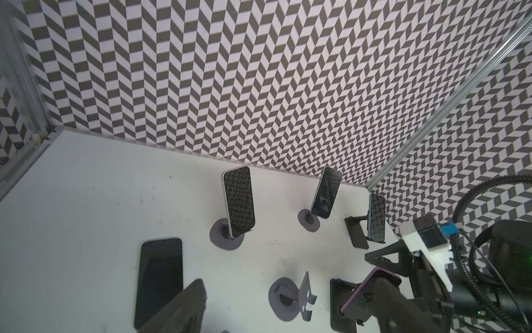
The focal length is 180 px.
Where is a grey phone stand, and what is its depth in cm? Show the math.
Pixel: (289, 300)
Edges: (270, 305), (313, 295)
Span in pixels = √((313 - 270)² + (305 - 295)²) = 44 px
Physical span ≈ 9.9 cm
Depth = focal length × physical span / span in pixels = 180 × 9.9 / 44 = 40.5 cm
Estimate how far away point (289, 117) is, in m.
0.632
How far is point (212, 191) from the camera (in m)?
0.536
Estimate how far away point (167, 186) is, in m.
0.486
